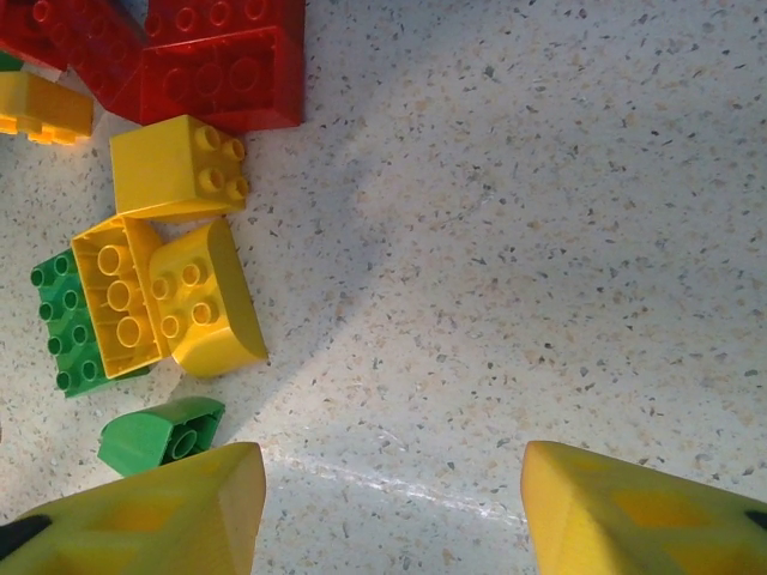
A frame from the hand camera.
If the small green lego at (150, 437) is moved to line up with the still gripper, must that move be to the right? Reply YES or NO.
YES

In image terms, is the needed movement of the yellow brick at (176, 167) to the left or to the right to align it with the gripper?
right

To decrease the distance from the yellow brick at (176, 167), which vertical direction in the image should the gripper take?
up

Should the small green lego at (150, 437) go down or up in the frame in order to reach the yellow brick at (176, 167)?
up

